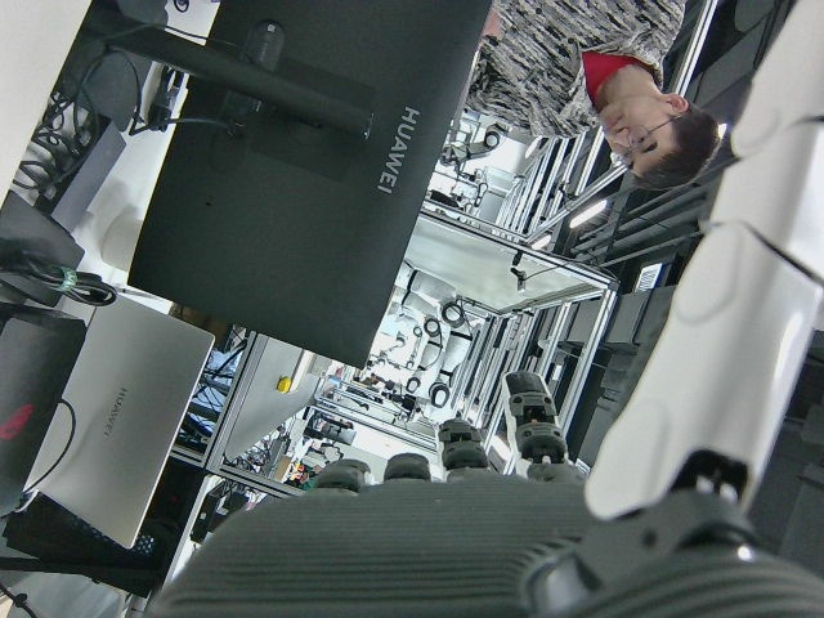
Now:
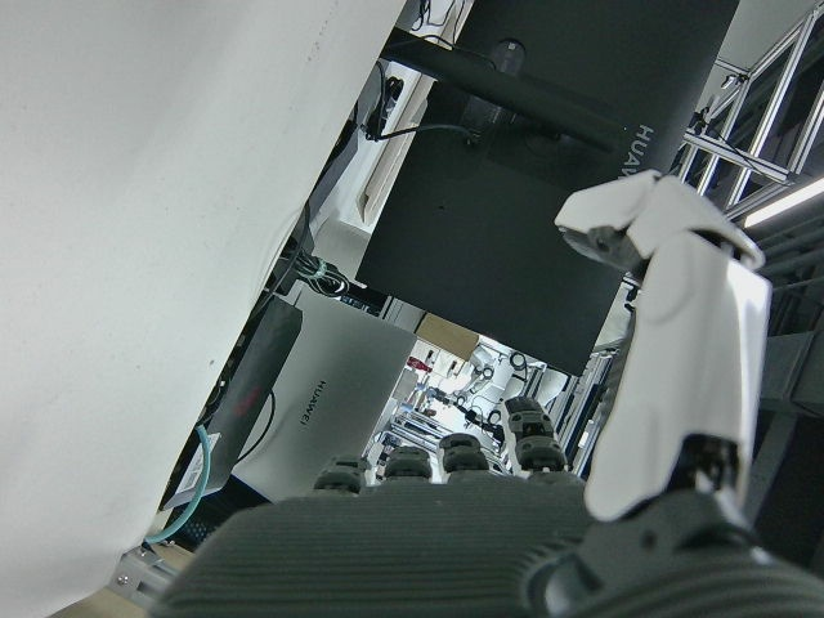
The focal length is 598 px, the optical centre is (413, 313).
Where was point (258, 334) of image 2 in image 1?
[4, 354]
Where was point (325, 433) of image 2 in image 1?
[129, 441]
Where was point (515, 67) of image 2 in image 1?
[275, 51]
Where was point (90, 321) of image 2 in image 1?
out of view
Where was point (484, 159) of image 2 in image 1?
[249, 150]
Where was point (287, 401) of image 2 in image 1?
[89, 411]
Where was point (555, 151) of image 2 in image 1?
[320, 138]
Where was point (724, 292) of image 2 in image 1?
moved
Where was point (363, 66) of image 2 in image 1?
[41, 67]
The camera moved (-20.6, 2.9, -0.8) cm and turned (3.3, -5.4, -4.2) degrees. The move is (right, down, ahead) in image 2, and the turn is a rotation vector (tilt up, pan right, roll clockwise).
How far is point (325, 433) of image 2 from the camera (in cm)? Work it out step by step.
Same point in image 1: (129, 441)
Lens distortion: small
Corrected for the turn = (129, 441) rotated by (-3.3, 5.4, 4.2) degrees = (183, 453)
Disparity in x = 183 - 325 = -142 px
Pixels from centre = 183 - 413 = -230 px
Depth = (focal length * move right - pixels from centre * move ahead) / disparity = (598 * (-20.6) - (-230) * (-0.8)) / (-142) = (-12318.8 - 184) / (-142) = -12502.8 / (-142) = 88.0 cm
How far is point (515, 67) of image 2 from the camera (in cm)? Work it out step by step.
Same point in image 1: (275, 51)
Lens distortion: small
Corrected for the turn = (275, 51) rotated by (-3.3, 5.4, 4.2) degrees = (353, 88)
Disparity in x = 353 - 515 = -162 px
Pixels from centre = 353 - 413 = -60 px
Depth = (focal length * move right - pixels from centre * move ahead) / disparity = (598 * (-20.6) - (-60) * (-0.8)) / (-162) = (-12318.8 - 48) / (-162) = -12366.8 / (-162) = 76.3 cm
